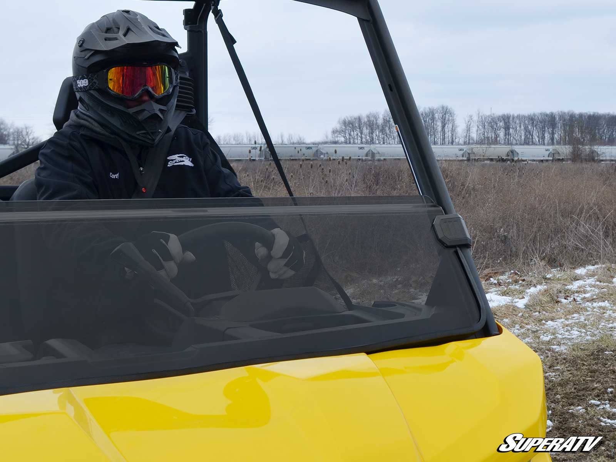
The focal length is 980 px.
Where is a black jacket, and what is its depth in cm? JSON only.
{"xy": [117, 175], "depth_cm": 265.8}
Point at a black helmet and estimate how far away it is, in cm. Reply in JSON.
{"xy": [124, 51], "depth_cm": 253.1}
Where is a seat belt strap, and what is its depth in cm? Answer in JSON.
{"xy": [249, 92], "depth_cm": 242.8}
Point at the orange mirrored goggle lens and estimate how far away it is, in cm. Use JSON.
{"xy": [140, 79], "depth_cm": 255.5}
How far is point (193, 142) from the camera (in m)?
2.933
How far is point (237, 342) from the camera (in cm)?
184.9
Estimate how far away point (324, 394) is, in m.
1.721
